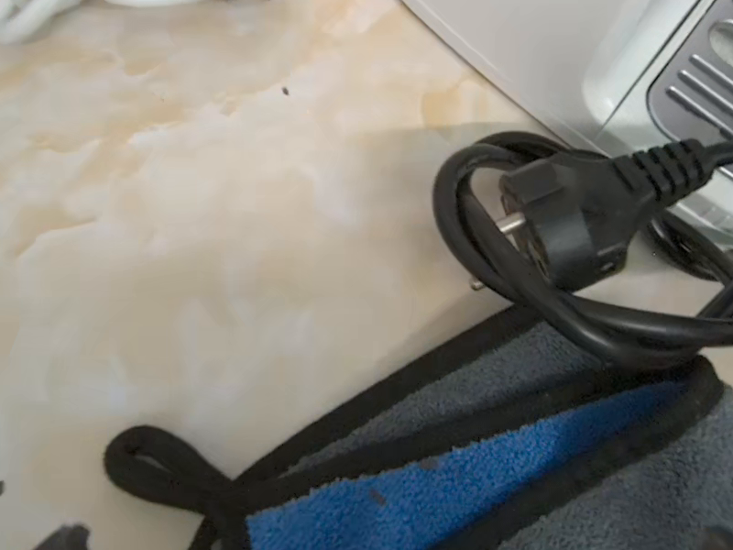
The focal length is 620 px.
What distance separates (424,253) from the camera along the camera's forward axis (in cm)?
20.6

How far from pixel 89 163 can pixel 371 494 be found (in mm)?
136

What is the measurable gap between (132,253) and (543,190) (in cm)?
12.9

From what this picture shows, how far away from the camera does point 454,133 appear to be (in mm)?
220

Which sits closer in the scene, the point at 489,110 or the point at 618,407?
the point at 618,407

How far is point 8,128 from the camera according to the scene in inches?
8.29

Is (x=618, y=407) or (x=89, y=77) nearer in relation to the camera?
(x=618, y=407)

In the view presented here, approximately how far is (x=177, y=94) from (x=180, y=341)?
3.27 inches

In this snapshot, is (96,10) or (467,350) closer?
(467,350)

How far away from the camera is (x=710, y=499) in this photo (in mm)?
163

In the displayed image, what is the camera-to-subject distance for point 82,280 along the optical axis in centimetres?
19.7

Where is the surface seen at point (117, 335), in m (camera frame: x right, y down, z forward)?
(-0.075, 0.016, 0.193)

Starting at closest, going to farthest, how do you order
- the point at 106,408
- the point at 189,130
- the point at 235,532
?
the point at 235,532 < the point at 106,408 < the point at 189,130

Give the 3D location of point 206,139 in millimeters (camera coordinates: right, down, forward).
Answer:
(-55, -45, 213)

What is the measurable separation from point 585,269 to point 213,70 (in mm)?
147

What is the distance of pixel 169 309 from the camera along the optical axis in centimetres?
19.6

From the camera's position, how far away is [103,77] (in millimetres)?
219

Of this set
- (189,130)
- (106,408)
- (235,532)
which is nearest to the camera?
(235,532)

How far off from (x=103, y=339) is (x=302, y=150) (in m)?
0.085

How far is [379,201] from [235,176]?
0.050 meters

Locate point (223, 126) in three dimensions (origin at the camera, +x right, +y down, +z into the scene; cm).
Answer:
(-5.0, -5.0, 21.5)

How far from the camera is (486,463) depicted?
0.572ft

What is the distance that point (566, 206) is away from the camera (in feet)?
0.514
